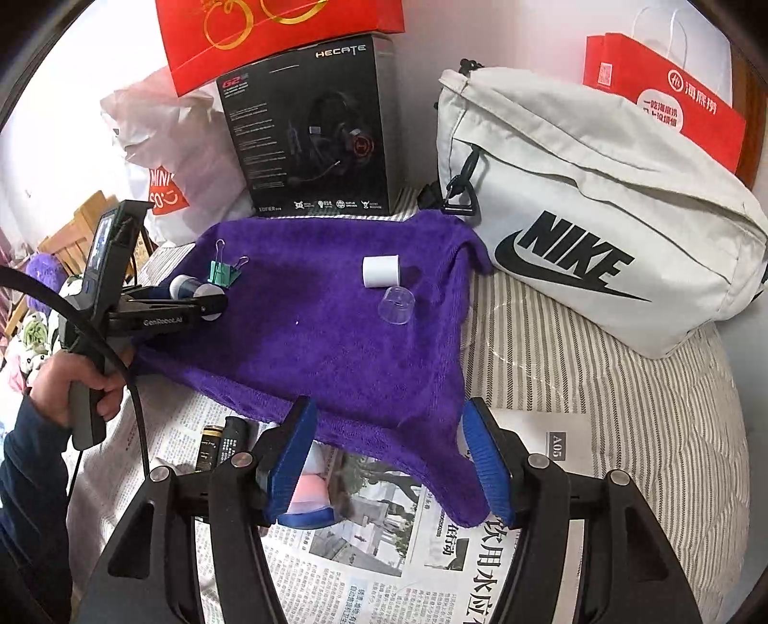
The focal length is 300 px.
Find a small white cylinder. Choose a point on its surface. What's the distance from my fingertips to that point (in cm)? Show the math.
Where the fingertips would meet: pixel (392, 408), depth: about 12.9 cm
Small white cylinder: pixel (381, 270), depth: about 25.5 cm
Forward = object depth - fingertip depth = 25.5 - 12.9 = 12.6 cm
Right of the fingertips: about -0.9 cm
Down from the fingertips: about -8.5 cm
Straight-line distance = sqrt(forward^2 + right^2 + down^2) = sqrt(12.6^2 + (-0.9)^2 + (-8.5)^2) = 15.2 cm
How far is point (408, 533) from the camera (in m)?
0.149
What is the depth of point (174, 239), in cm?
37.6
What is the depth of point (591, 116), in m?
0.156
